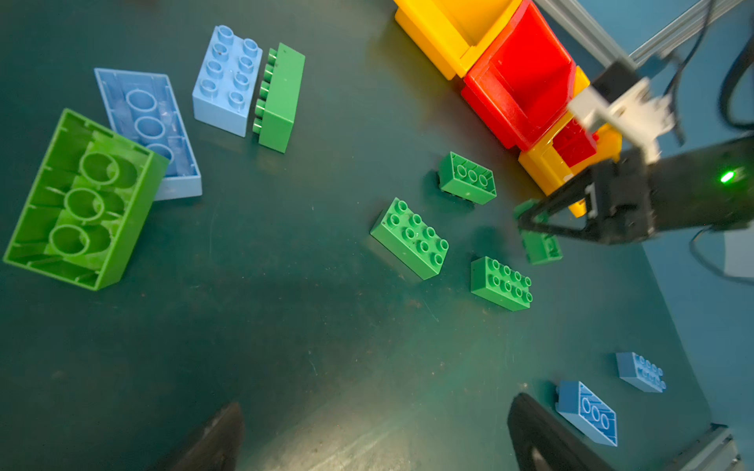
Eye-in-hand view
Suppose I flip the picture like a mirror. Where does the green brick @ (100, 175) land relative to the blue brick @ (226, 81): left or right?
right

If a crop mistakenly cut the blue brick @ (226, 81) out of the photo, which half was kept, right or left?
right

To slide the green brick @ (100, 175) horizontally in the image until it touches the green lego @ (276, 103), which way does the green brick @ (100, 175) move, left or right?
right

